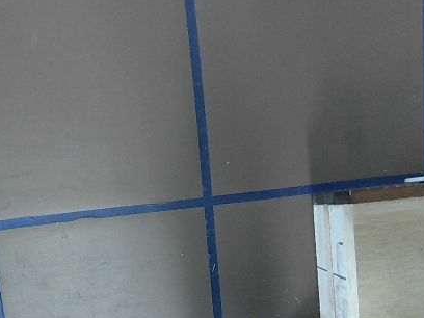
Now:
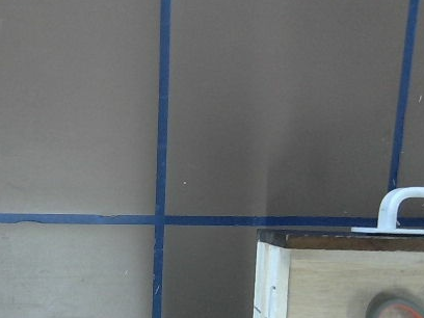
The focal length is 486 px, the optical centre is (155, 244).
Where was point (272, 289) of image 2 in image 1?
[339, 245]
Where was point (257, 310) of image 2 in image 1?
[322, 269]
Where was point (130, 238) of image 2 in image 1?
[182, 222]
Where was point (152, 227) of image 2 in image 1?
[201, 208]
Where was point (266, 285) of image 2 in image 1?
[330, 244]
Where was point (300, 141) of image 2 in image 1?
[334, 108]
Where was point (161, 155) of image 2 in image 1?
[203, 138]
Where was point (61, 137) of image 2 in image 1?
[107, 134]
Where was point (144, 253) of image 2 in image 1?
[198, 234]
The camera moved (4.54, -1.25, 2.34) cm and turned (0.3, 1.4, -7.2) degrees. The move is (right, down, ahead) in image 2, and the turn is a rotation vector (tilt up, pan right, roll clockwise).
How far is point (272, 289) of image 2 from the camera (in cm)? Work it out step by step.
In image 1: (339, 245)
Lens distortion: small
Corrected for the turn = (339, 245) rotated by (-0.3, -1.4, 7.2) degrees = (324, 270)
Disparity in x = 324 − 272 = 52 px
Pixels from centre = 324 − 155 = 169 px
Depth = (focal length × move right − pixels from centre × move ahead) ÷ disparity = (486 × 4.54 − 169 × 2.34) ÷ 52 = (2206.44 − 395.46) ÷ 52 = 1810.98 ÷ 52 = 34.8 cm
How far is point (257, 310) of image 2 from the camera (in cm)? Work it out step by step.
In image 1: (322, 269)
Lens distortion: small
Corrected for the turn = (322, 269) rotated by (-0.3, -1.4, 7.2) degrees = (304, 291)
Disparity in x = 304 − 257 = 47 px
Pixels from centre = 304 − 155 = 149 px
Depth = (focal length × move right − pixels from centre × move ahead) ÷ disparity = (486 × 4.54 − 149 × 2.34) ÷ 47 = (2206.44 − 348.66) ÷ 47 = 1857.78 ÷ 47 = 39.5 cm
